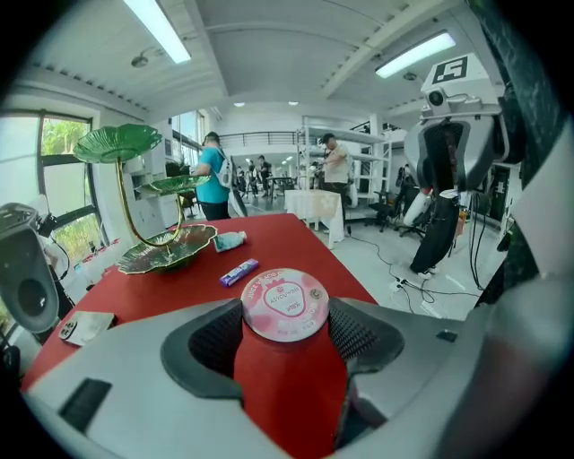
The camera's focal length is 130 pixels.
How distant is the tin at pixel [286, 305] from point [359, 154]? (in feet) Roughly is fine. 10
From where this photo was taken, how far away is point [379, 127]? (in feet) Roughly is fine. 8
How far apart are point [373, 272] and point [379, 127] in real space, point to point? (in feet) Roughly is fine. 12
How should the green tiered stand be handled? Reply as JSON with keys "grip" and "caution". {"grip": "hold the gold stem and support the bottom dish", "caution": "keep it upright and move slowly so it does not tip"}
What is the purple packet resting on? The purple packet is resting on the red tabletop.
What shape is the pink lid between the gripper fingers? Round, like a disc
